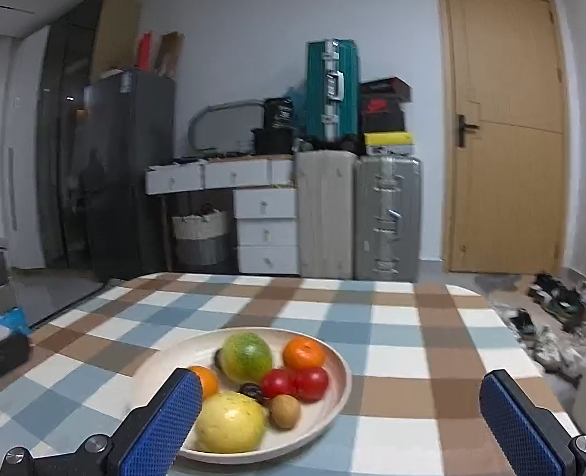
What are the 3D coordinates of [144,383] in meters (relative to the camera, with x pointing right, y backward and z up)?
(-0.146, -0.279, -0.132)

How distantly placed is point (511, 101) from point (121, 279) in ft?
11.783

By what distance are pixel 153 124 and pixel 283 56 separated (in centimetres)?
119.1

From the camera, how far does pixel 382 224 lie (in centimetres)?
192.4

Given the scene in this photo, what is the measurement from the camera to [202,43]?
2.680 m

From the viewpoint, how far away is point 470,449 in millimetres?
195

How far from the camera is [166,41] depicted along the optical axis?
2.649 m

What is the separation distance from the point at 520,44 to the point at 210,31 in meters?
2.786

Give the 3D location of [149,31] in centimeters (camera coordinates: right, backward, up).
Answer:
(-152.6, -276.5, 212.9)

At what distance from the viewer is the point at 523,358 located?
0.312 meters

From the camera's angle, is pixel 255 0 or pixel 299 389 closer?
pixel 299 389

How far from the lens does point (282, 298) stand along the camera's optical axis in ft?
1.833

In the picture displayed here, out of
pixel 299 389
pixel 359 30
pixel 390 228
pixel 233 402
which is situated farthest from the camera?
pixel 359 30

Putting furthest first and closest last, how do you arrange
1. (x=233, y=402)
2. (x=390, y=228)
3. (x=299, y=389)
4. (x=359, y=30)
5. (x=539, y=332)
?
(x=359, y=30), (x=390, y=228), (x=539, y=332), (x=299, y=389), (x=233, y=402)

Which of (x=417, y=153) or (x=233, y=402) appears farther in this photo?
(x=417, y=153)

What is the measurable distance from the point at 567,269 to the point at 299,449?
3389 millimetres

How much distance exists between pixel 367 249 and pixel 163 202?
1542 millimetres

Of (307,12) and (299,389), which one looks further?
(307,12)

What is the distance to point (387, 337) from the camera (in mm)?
403

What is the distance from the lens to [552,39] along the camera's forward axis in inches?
82.59

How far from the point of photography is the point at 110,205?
7.872 ft

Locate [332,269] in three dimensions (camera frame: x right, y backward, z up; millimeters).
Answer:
(239, -2045, -191)

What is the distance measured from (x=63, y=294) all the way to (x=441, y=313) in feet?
9.190
